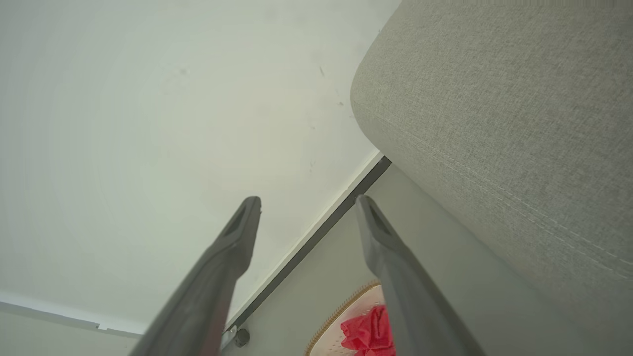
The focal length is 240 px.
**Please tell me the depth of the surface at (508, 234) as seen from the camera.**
18.8 cm.

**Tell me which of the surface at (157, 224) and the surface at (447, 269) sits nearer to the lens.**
The surface at (447, 269) sits closer.

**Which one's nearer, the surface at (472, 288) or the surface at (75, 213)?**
The surface at (472, 288) is closer to the camera.

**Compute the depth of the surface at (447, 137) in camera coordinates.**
22.4 cm from the camera.

